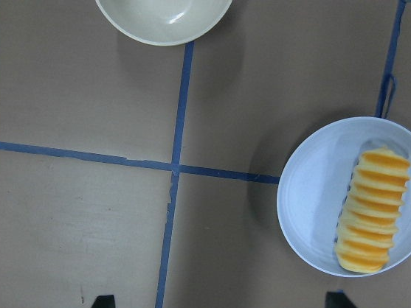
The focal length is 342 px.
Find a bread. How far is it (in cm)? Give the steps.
Location: (369, 220)
Opposite edges: (356, 271), (388, 149)
Apparent size = sqrt((388 - 356)^2 + (271 - 149)^2) = 126 px
True size: about 15.3 cm
Distance from the camera = focal length * true size / apparent size = 342 * 15.3 / 126 = 41.5 cm
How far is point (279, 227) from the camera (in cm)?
45.0
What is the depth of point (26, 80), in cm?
41.8
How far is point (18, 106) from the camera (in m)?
0.423
